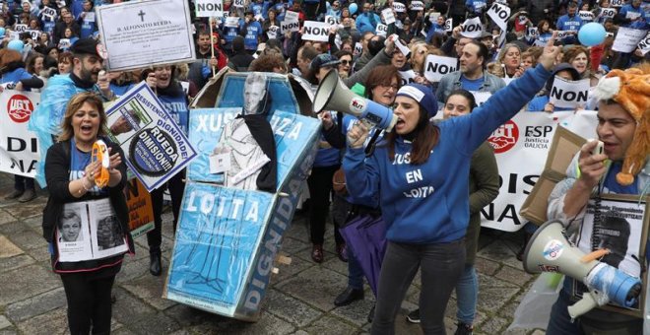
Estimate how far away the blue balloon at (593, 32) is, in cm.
650.8
